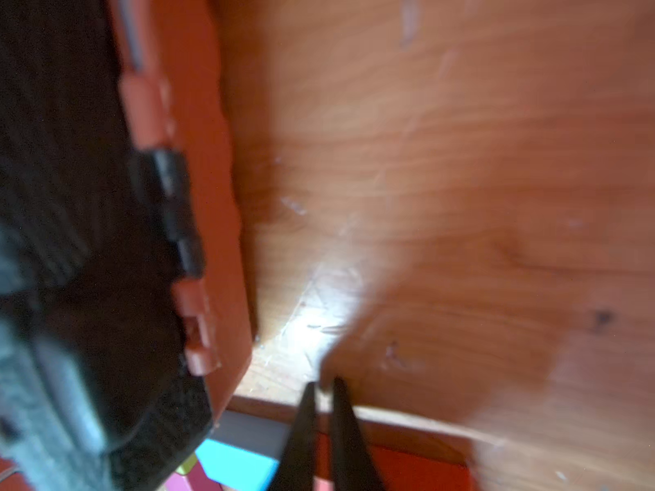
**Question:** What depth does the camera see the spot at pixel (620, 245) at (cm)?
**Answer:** It's roughly 5.3 cm from the lens.

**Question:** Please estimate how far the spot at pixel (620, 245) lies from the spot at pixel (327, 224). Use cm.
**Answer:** Close to 6.1 cm.

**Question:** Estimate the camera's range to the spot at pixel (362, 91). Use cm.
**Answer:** The camera is 6.1 cm from the spot at pixel (362, 91).

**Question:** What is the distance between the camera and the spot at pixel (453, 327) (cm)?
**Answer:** The camera is 7.3 cm from the spot at pixel (453, 327).

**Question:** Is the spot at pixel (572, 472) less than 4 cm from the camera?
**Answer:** No.

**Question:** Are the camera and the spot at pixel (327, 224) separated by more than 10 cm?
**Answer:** No.

